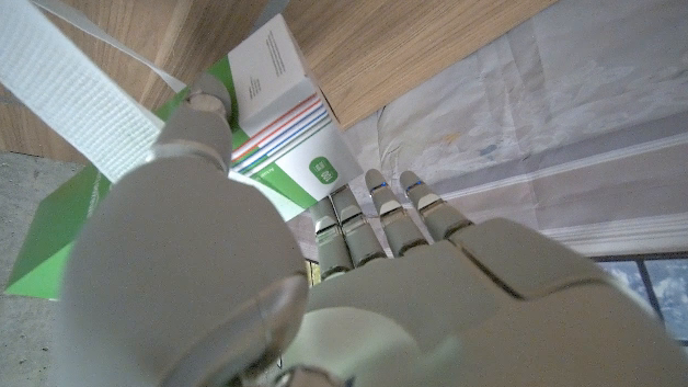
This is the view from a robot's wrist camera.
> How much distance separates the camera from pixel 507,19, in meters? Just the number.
0.343
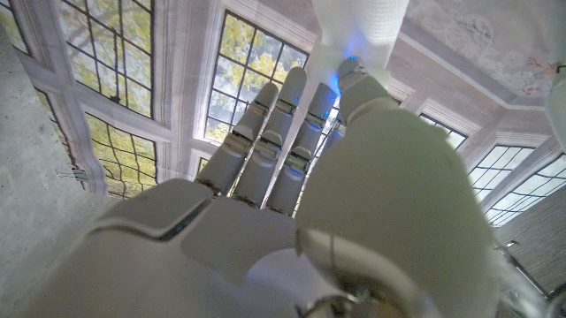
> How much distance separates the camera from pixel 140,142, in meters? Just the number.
0.518
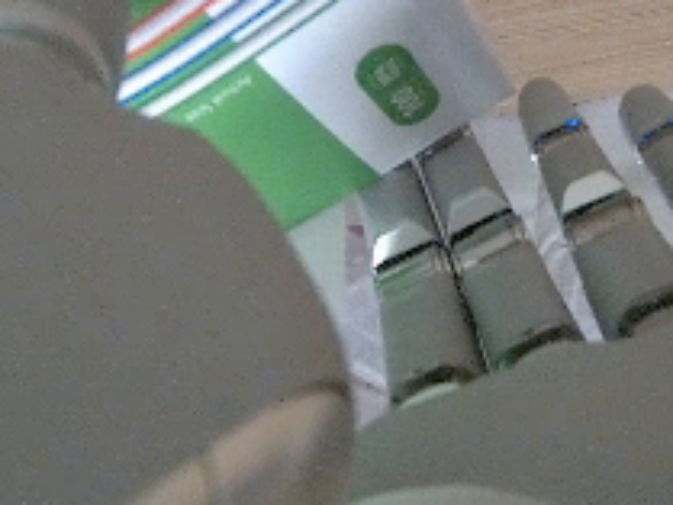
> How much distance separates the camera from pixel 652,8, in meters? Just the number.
0.339
